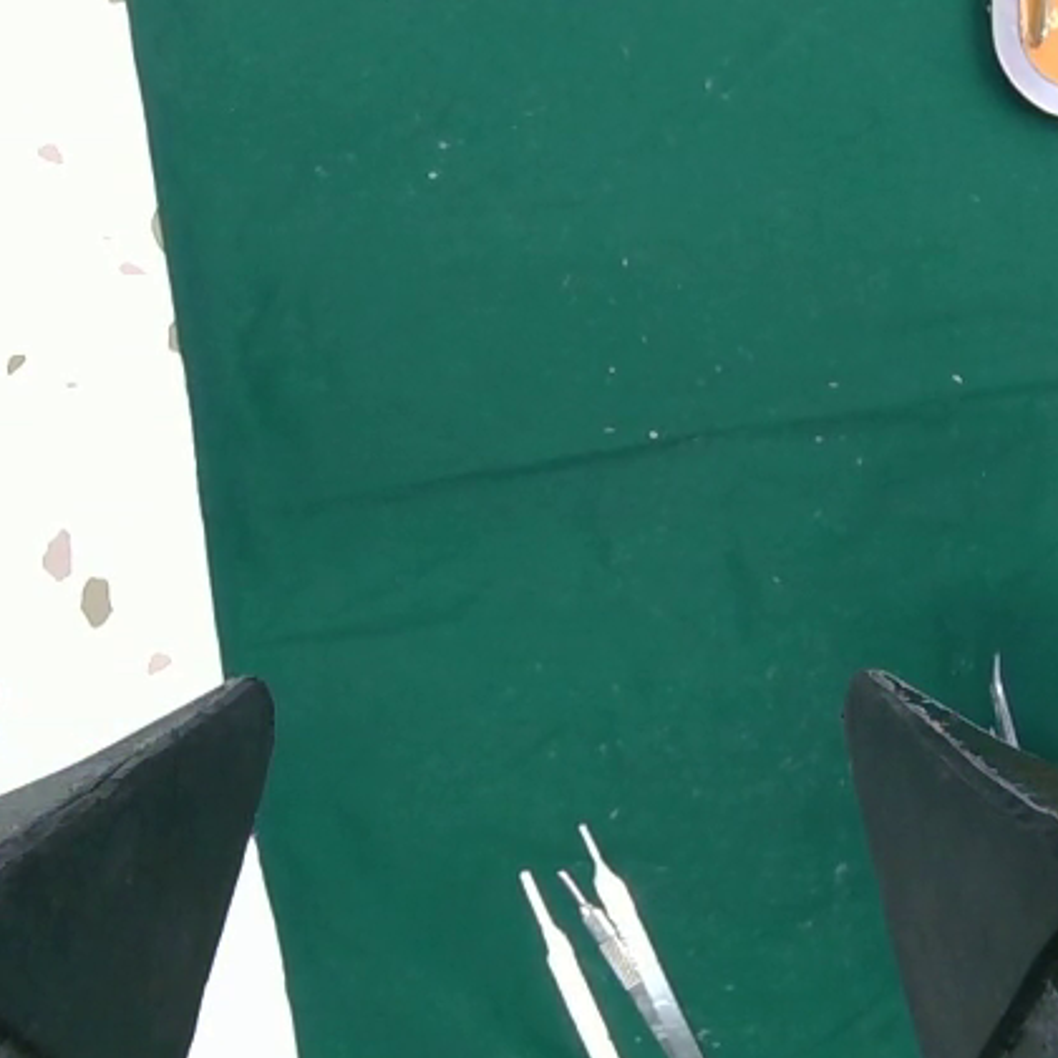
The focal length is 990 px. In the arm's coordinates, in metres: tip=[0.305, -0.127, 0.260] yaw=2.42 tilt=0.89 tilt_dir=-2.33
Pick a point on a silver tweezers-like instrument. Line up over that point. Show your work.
Silver tweezers-like instrument: pixel (615, 930)
Going straight down, the gripper lands at: (549, 612)
Gap right in the picture ≈ 0.027 m
Gap up in the picture ≈ -0.126 m
Picture right, in the arm's axes = (cos(yaw), sin(yaw)) = (cos(2.42), sin(2.42)) = (-0.751, 0.661)
Picture up, in the arm's axes = (-sin(yaw), cos(yaw)) = (-0.661, -0.751)
Move = gap right × picture right + gap up × picture up = 0.027 × (-0.751, 0.661) + (-0.126) × (-0.661, -0.751) = (0.063, 0.112) m
New position = tip + move = (0.305, -0.127) + (0.063, 0.112) = (0.368, -0.015) m
Distance to move = √(0.063² + 0.112²) = 0.129 m
Lined up to begin with (within 0.02 m)? 0.129 ≥ 0.02, so no
